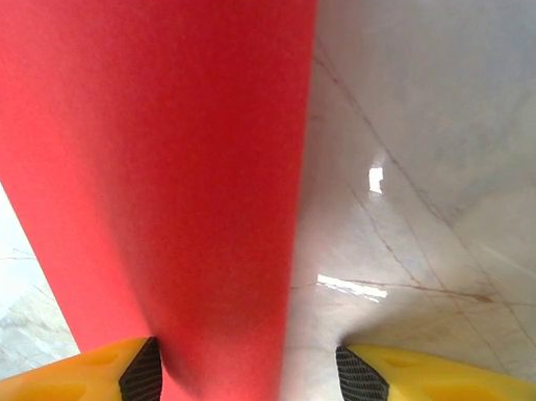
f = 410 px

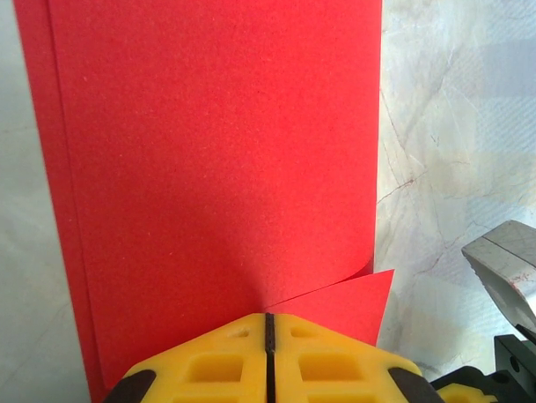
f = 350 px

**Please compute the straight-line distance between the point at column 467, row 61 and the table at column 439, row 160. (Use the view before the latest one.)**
14 mm.

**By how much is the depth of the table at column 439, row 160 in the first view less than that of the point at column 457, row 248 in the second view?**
129 mm.

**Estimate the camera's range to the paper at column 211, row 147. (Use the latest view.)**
75 mm.

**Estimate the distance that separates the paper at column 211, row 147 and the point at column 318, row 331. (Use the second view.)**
47 mm.

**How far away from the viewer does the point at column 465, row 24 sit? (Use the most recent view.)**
151 mm.

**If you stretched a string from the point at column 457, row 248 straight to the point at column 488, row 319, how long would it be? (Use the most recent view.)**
104 mm.

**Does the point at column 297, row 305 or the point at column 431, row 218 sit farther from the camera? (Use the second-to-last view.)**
The point at column 297, row 305.

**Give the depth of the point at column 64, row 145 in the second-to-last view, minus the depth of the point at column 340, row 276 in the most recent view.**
-30 mm.

